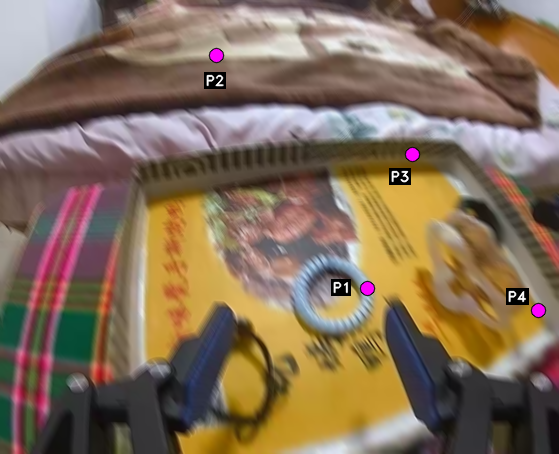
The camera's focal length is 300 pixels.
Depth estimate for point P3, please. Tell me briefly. Approximately 10.9 inches.
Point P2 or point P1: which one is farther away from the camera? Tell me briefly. point P2
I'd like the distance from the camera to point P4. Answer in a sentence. It's about 7.0 inches away.
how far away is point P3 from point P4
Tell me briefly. Somewhere around 7.9 inches.
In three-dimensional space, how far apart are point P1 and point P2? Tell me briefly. Just about 26.3 inches.
